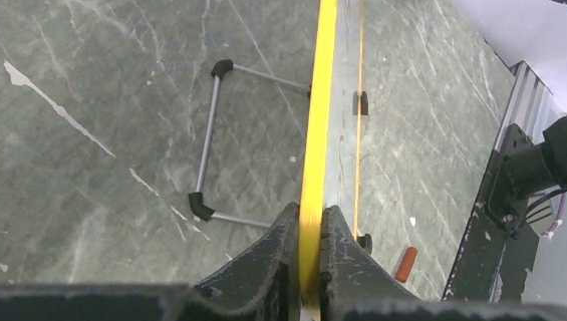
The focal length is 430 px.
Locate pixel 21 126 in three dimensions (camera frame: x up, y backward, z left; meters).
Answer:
(0.023, -0.319, 0.179)

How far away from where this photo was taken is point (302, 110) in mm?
449

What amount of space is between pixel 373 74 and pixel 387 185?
0.147 m

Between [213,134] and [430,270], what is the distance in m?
0.273

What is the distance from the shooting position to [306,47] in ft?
1.600

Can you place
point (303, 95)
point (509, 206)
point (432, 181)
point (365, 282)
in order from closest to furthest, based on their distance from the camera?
point (365, 282) < point (303, 95) < point (432, 181) < point (509, 206)

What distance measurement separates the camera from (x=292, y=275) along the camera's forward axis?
0.086 meters

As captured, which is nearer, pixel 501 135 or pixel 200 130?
pixel 200 130

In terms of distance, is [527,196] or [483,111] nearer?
[527,196]

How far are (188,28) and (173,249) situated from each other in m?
0.208

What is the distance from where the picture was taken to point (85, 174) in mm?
327

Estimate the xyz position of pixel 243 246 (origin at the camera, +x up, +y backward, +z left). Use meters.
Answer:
(-0.071, -0.365, 0.032)

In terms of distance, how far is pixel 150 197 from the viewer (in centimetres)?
34.3

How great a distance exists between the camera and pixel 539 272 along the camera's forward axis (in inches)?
21.92

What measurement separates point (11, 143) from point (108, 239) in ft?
0.297

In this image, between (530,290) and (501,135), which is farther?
(501,135)

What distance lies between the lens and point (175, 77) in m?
0.392

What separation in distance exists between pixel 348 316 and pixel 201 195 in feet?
1.093

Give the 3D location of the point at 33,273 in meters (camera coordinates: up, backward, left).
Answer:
(-0.072, -0.291, 0.157)

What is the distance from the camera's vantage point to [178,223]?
1.134ft

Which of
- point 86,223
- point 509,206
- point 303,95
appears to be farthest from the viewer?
point 509,206

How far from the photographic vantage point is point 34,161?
0.315 metres

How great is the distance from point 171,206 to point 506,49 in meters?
0.698
